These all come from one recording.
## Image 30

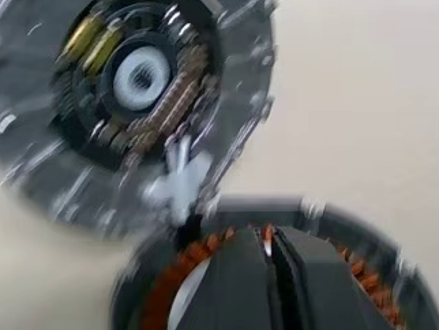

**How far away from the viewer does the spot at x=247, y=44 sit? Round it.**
17 centimeters

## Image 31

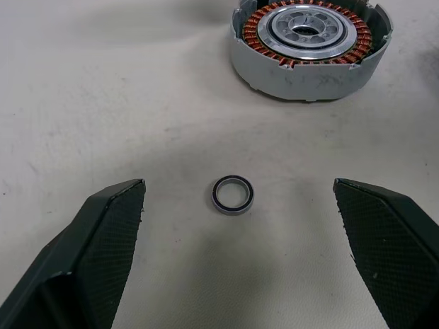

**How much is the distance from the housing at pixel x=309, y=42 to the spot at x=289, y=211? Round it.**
10 centimeters

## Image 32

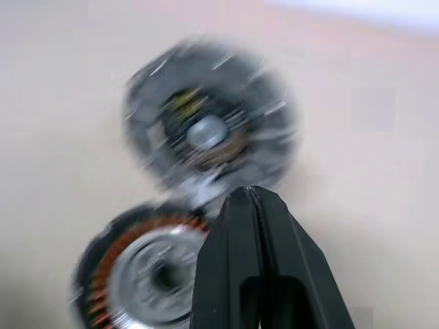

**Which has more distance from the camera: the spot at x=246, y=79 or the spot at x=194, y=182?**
The spot at x=194, y=182

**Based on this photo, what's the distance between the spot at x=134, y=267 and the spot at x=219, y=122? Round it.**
9 centimeters

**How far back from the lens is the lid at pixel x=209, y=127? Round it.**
15 centimeters

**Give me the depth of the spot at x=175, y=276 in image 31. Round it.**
12 centimeters

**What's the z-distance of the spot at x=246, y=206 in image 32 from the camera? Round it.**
8 centimeters

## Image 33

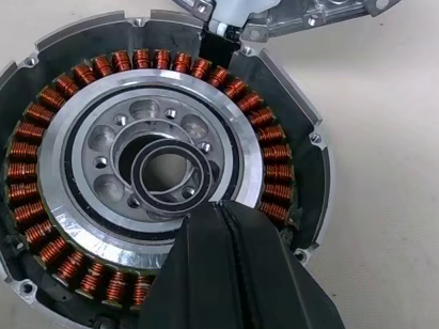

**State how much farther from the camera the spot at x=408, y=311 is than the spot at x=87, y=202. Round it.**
3 centimeters

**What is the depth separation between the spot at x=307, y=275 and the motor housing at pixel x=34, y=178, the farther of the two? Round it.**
4 centimeters

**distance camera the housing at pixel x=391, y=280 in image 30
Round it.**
16 centimeters

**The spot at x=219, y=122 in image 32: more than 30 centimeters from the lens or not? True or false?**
False

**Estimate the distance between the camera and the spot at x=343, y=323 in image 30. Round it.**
7 centimeters

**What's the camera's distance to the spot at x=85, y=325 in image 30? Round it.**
17 centimeters

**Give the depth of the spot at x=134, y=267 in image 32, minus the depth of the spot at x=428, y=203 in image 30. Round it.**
-8 centimeters

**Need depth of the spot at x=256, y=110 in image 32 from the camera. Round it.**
13 centimeters

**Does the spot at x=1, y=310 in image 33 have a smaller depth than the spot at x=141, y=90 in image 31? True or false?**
True

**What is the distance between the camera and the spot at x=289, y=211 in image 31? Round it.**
13 centimeters

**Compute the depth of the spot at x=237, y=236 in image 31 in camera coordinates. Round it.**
12 centimeters

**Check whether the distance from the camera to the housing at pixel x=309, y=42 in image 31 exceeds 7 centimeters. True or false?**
True

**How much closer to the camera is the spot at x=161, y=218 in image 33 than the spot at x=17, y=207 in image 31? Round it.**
3 centimeters

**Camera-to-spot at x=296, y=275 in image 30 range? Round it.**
7 centimeters

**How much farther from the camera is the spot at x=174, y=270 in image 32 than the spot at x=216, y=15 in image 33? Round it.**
2 centimeters

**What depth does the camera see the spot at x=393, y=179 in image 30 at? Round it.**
23 centimeters

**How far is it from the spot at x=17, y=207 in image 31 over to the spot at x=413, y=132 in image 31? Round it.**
21 centimeters

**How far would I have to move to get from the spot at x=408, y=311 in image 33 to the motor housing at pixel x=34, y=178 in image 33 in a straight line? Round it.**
11 centimeters

